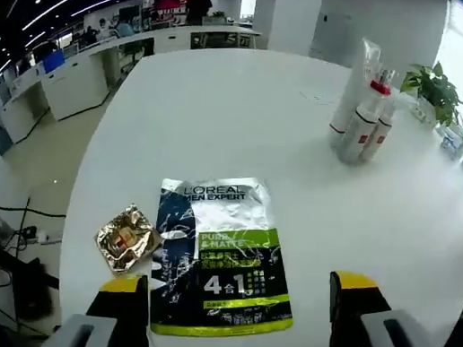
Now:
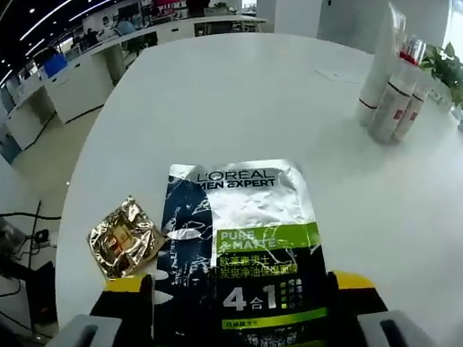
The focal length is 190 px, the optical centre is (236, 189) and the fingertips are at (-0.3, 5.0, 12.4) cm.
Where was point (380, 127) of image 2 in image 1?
[346, 150]
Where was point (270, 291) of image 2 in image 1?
[239, 279]
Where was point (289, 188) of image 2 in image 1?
[256, 201]
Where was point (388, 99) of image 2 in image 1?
[354, 125]
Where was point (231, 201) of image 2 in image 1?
[210, 210]
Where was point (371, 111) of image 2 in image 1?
[340, 135]
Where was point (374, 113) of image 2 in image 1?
[342, 137]
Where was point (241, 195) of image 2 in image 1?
[218, 206]
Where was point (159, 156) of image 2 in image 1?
[153, 169]
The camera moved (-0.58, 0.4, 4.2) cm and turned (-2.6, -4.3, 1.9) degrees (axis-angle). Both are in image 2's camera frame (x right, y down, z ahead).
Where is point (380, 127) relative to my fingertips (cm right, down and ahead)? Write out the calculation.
In image 1: (346, 150)
Lens distortion: too large to triangulate
Depth by eye ≈ 18.2 cm
Right of the camera ≈ 18.3 cm
Down from the camera ≈ -7.9 cm
From the fingertips = (right, down, depth) - fingertips = (18.3, -7.9, 18.2) - (-0.3, 5.0, 12.4) = (18.6, -12.9, 5.8) cm
Between the fingers? no
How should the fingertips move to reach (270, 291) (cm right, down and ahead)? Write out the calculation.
In image 1: (239, 279)
Lens distortion: too large to triangulate
Depth by eye ≈ 10.8 cm
Right of the camera ≈ 2.2 cm
Down from the camera ≈ 6.5 cm
From the fingertips = (right, down, depth) - fingertips = (2.2, 6.5, 10.8) - (-0.3, 5.0, 12.4) = (2.5, 1.5, -1.6) cm
Between the fingers? maybe
